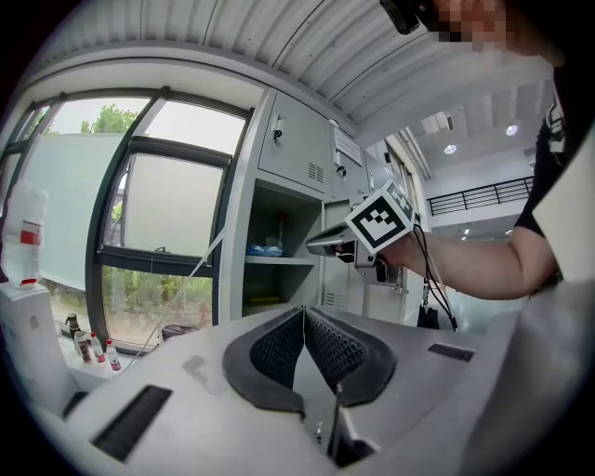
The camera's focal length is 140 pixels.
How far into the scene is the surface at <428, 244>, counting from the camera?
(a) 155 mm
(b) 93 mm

a

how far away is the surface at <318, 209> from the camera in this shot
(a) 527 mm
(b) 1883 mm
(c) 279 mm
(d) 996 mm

a

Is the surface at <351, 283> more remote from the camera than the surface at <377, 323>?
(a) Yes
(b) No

a

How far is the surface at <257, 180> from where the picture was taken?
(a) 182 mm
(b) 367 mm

b

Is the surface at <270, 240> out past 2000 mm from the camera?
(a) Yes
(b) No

b

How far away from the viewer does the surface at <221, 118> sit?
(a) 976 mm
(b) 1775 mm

a

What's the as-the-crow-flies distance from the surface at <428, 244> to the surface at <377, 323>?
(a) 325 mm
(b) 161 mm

b

